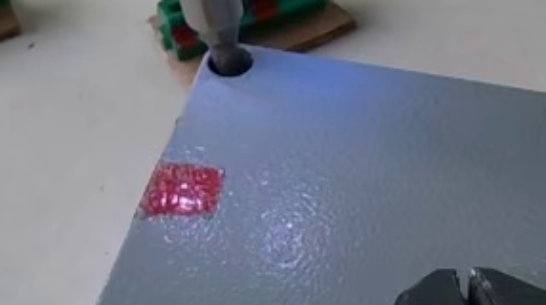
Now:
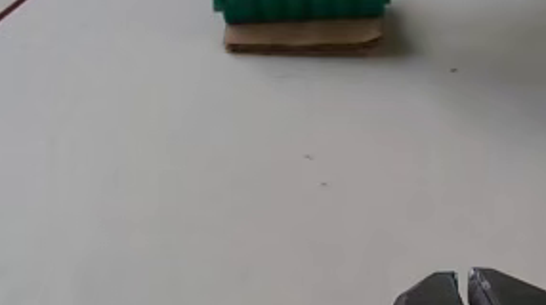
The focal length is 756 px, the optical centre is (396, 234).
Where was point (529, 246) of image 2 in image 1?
[115, 210]
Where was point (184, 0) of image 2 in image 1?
out of view
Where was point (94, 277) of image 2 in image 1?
out of view
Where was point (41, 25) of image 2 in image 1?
out of view
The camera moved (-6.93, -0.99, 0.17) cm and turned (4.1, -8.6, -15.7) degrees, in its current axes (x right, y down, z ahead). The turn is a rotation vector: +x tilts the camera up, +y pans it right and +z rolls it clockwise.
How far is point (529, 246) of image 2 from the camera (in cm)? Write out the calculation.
In image 1: (115, 210)
Lens distortion: small
With the camera's turn undone = (115, 210) rotated by (-4.1, 8.6, 15.7) degrees = (246, 207)
Shift in x = 246 - 529 = -283 px
Pixels from centre = 246 - 396 = -150 px
Depth = (focal length * move right - pixels from centre * move ahead) / shift = (756 * (-6.93) - (-150) * 0.17) / (-283) = (-5239.08 - (-25.5)) / (-283) = -5213.58 / (-283) = 18.4 cm
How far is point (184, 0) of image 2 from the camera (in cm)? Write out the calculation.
In image 1: out of view, so can't triangulate
Depth by eye ≈ 22.4 cm
